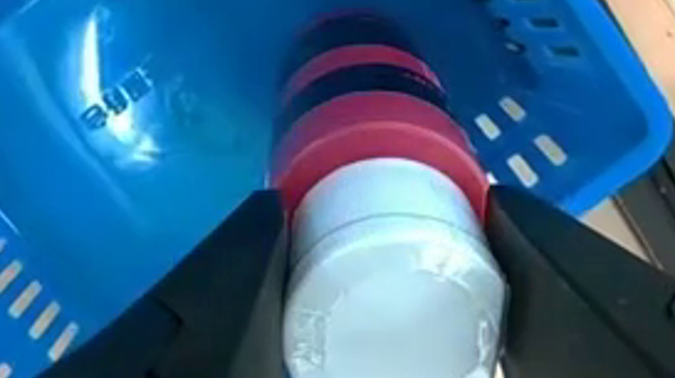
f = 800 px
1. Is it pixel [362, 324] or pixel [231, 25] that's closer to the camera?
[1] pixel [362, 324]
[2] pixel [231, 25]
1
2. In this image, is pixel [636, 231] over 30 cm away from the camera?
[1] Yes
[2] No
2
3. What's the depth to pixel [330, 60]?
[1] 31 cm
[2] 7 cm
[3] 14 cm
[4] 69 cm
3
